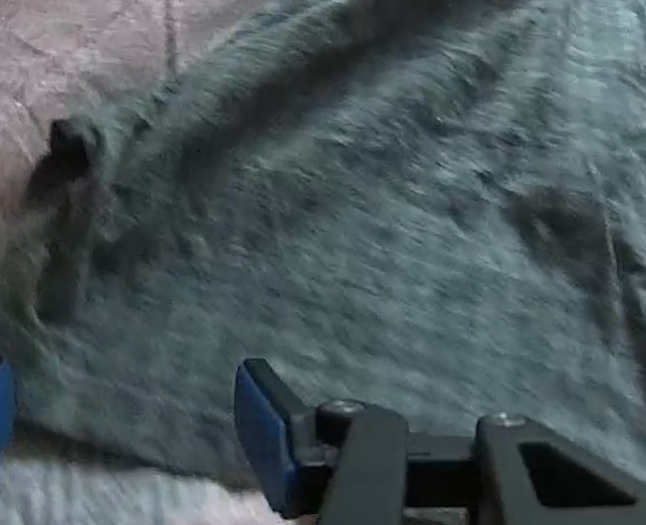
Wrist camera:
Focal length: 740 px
1. Which has the larger distance to the camera, the spot at pixel (112, 196) or the spot at pixel (534, 333)? Format: JSON
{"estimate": "spot at pixel (534, 333)"}
2. Which has the larger distance to the camera, the spot at pixel (299, 284) or the spot at pixel (341, 38)? Format: JSON
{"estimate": "spot at pixel (341, 38)"}
3. Which has the larger distance to the camera, the spot at pixel (141, 82) or the spot at pixel (174, 345)? Format: JSON
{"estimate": "spot at pixel (141, 82)"}
4. Now find how far the spot at pixel (141, 82) is from the spot at pixel (341, 38). Use mm. A rough figure will do. Format: JSON
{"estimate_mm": 81}
5. What's the camera's distance to the spot at pixel (314, 332), in mm? A rough figure will do. Format: JSON
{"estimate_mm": 232}
6. Measure the spot at pixel (174, 345) to the spot at pixel (299, 284), straight line. Use mm. A rough figure will do. Format: JSON
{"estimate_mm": 47}
